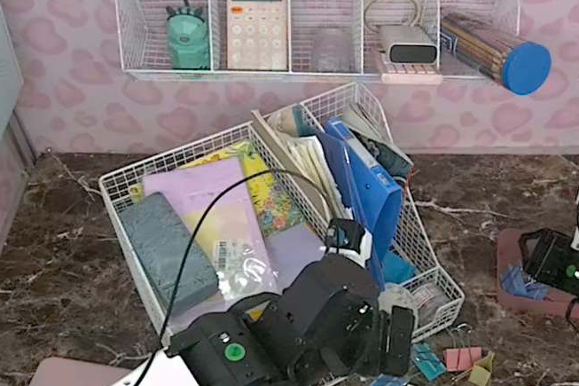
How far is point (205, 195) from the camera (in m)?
0.87
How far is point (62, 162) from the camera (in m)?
1.23
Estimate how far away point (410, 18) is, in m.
1.02
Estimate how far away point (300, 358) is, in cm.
53.2
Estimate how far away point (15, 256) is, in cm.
109.7
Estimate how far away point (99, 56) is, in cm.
110.9
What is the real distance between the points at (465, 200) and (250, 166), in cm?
42.4
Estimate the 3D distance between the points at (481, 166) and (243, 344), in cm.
81.6
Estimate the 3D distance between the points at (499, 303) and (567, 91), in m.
0.41
